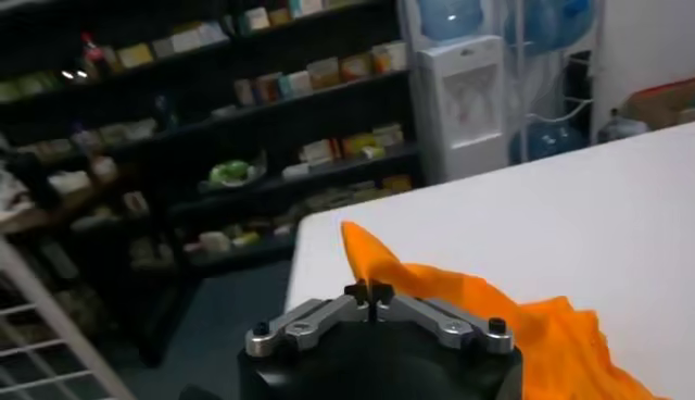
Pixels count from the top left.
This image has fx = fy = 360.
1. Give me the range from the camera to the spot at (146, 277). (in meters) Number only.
2.06
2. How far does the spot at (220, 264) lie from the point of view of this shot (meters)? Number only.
2.13
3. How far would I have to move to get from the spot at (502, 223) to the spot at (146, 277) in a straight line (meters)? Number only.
2.14
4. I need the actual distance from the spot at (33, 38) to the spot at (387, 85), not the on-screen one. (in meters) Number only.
1.74
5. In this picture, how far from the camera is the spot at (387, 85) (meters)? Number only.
1.86
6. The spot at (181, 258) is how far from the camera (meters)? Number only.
1.90
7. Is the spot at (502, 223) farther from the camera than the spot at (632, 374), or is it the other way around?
spot at (502, 223)
